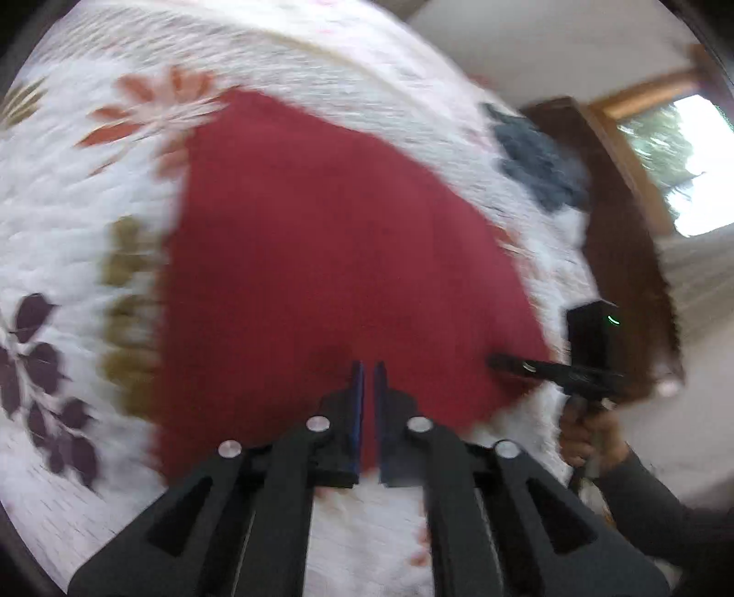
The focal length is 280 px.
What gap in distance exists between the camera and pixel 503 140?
0.822 metres

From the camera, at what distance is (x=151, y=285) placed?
0.102 metres

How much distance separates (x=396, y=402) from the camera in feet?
0.301

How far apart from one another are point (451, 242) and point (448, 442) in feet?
0.871

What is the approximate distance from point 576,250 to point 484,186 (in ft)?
2.570

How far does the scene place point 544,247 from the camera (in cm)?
73.2

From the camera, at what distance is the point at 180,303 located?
0.364ft

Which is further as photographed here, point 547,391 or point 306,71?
point 547,391

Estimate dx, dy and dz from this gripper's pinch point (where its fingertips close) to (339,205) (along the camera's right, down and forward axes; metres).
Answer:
(-0.022, -0.107, 0.069)

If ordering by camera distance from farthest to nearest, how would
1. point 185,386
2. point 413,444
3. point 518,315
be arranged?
point 518,315 → point 185,386 → point 413,444

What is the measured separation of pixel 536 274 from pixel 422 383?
535mm

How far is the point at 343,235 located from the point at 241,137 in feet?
0.349

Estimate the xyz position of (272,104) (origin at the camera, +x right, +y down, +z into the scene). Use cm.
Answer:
(-8.9, -18.2, 20.1)

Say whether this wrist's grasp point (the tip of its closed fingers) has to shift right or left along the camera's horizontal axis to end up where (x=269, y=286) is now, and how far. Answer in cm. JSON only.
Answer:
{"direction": "left", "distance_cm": 5.3}

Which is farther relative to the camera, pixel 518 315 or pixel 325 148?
pixel 518 315

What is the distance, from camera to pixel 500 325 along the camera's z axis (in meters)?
0.328

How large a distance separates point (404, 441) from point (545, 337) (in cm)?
54.6

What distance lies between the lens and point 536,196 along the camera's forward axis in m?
0.848

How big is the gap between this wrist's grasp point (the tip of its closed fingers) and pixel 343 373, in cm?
2.8

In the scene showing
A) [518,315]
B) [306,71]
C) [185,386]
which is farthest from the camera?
[518,315]

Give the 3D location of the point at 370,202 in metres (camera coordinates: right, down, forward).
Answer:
(0.001, -0.084, 0.226)

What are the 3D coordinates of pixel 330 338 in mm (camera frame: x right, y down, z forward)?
(-22, 20, 158)

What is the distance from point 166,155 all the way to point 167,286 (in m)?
0.085

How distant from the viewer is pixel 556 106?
1128mm

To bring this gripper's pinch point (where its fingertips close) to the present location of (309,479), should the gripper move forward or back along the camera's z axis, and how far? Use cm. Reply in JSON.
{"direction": "back", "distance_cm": 7.2}

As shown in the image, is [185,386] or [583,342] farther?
[583,342]

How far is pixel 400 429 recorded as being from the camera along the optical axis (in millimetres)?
79
